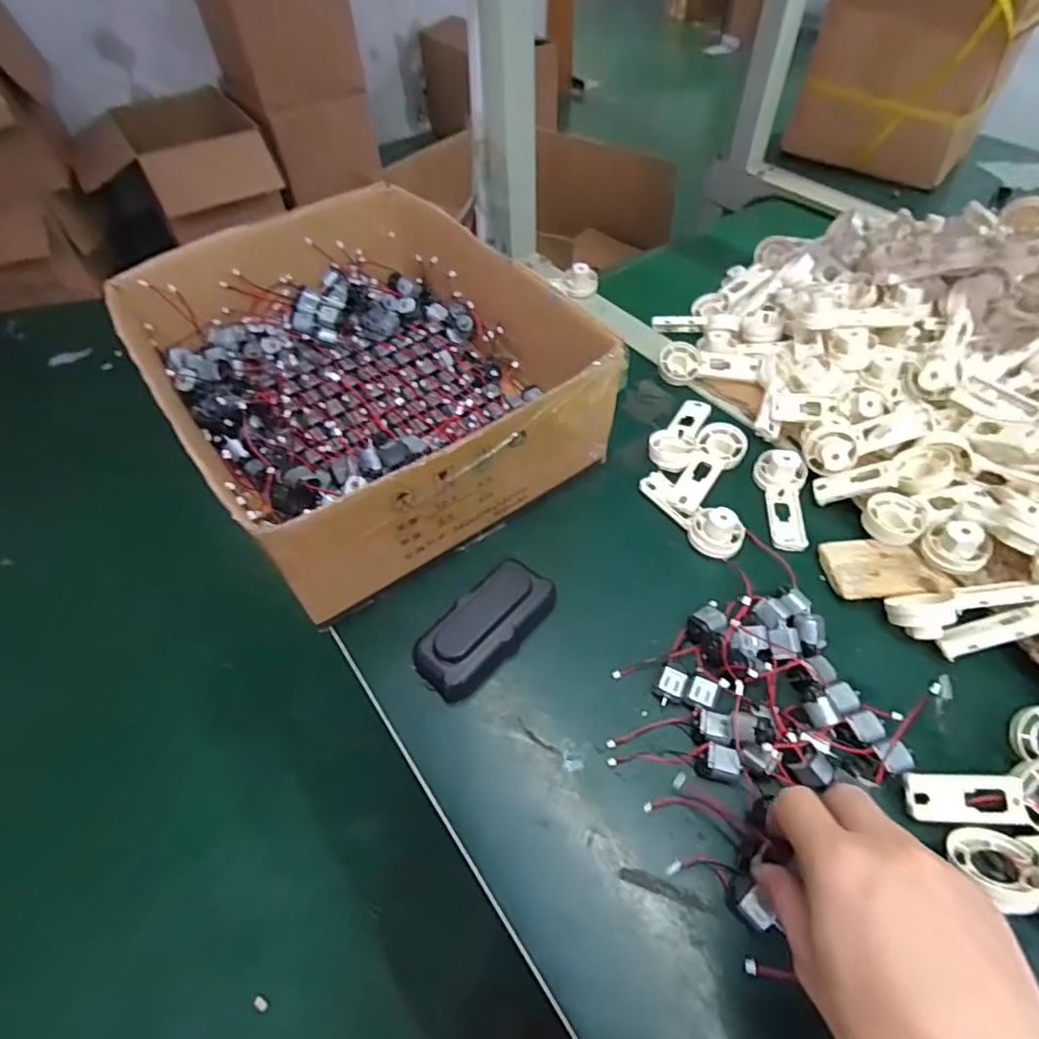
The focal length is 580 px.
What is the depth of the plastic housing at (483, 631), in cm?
41.3
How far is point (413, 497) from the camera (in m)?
0.440
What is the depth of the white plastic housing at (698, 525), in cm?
46.3
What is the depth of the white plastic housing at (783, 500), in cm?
47.2
